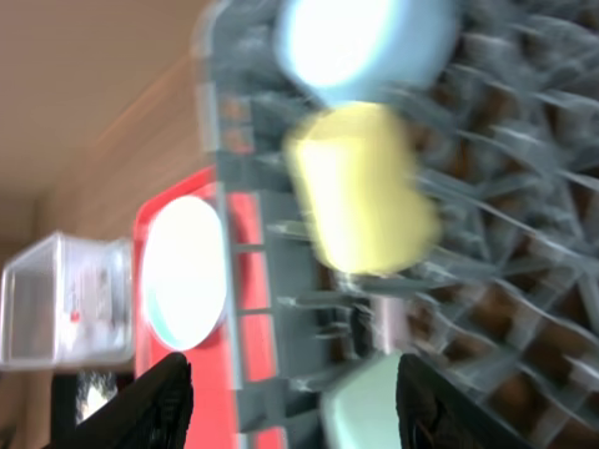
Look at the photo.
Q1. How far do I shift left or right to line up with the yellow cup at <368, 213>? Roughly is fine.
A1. right by 4 cm

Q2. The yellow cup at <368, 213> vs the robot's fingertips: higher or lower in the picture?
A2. higher

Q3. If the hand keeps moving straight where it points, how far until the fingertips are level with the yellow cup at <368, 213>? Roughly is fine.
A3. 14 cm

